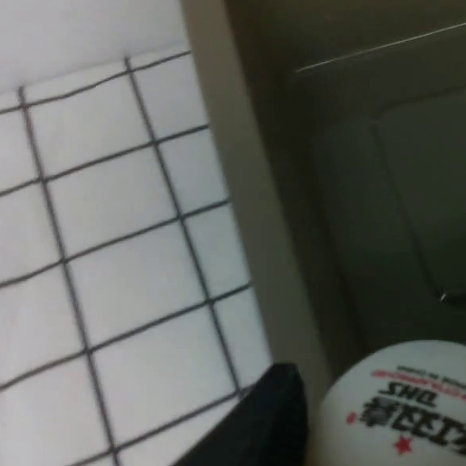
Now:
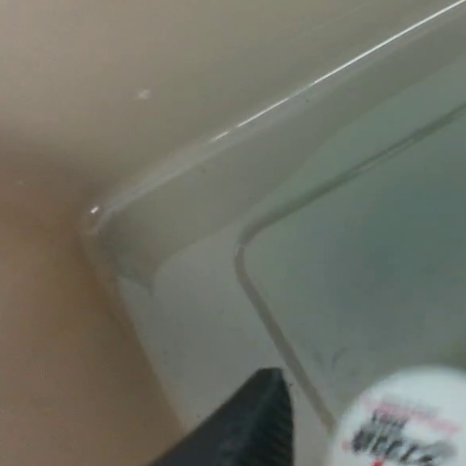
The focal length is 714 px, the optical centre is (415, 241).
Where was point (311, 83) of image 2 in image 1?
[440, 31]
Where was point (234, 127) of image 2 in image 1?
[387, 45]
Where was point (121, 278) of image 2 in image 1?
[305, 114]
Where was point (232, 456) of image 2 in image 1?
on the gripper
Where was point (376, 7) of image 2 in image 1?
out of view
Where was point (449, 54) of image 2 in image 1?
out of view
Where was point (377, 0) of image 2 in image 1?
out of view
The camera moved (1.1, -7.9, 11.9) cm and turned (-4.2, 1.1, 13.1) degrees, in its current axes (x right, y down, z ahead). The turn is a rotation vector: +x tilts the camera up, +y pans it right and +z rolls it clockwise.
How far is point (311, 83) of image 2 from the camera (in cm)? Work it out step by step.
Same point in image 1: (440, 31)
Lens distortion: small
Without the rotation = (440, 31) rotated by (4.2, -1.1, -13.1) degrees = (371, -25)
Parallax in y = -25 - 83 = -108 px
Pixels from centre = -25 - 241 = -266 px
Depth = (focal length * move down - pixels from centre * move ahead) / parallax = (714 * (-7.9) - (-266) * 11.9) / (-108) = (-5640.6 - (-3165.4)) / (-108) = -2475.2 / (-108) = 22.9 cm
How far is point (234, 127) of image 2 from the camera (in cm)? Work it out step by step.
Same point in image 1: (387, 45)
Lens distortion: small
Without the rotation = (387, 45) rotated by (4.2, -1.1, -13.1) degrees = (322, 1)
Parallax in y = 1 - 127 = -126 px
Pixels from centre = 1 - 241 = -240 px
Depth = (focal length * move down - pixels from centre * move ahead) / parallax = (714 * (-7.9) - (-240) * 11.9) / (-126) = (-5640.6 - (-2856)) / (-126) = -2784.6 / (-126) = 22.1 cm
